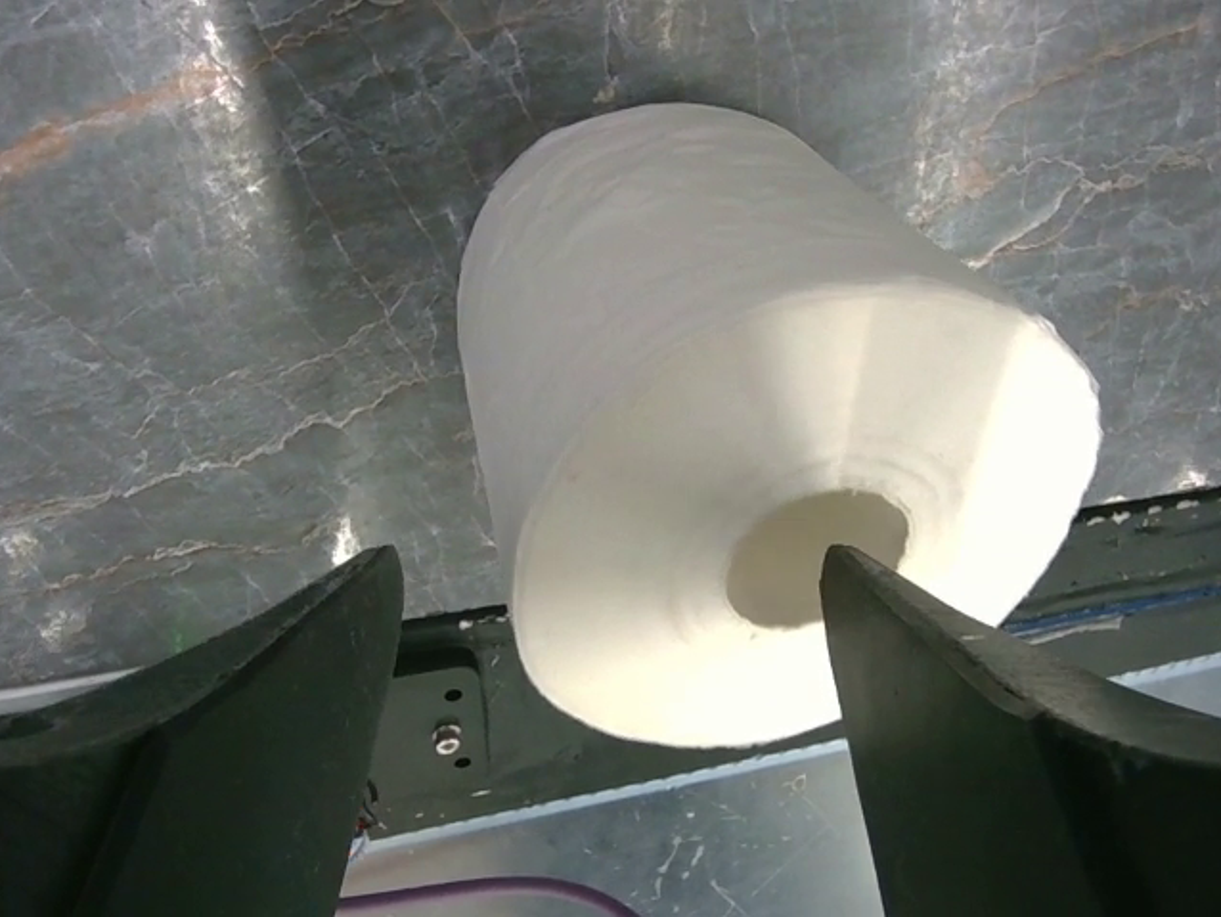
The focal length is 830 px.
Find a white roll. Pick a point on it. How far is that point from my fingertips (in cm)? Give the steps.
Where the fingertips would meet: at (610, 563), depth ≈ 14.9 cm
White roll: at (762, 389), depth ≈ 12.1 cm
Ahead = object depth - fingertip depth = 12.1 - 14.9 = -2.8 cm
Right of the fingertips ≈ 2.2 cm
Down from the fingertips ≈ -2.9 cm
Total distance = √(ahead² + right² + down²) = √((-2.8)² + 2.2² + (-2.9)²) = 4.6 cm
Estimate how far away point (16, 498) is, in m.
0.211
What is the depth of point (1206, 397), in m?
0.307
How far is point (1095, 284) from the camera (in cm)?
25.9
